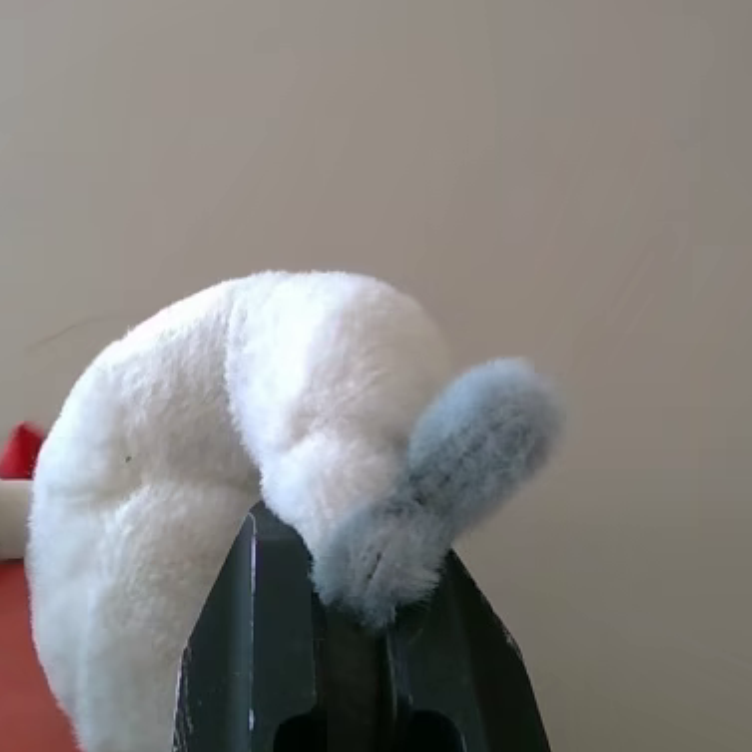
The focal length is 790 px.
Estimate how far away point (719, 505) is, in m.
0.167
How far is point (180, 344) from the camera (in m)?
0.123
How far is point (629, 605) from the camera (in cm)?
15.9
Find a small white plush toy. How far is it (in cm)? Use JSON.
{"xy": [304, 389], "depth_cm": 10.5}
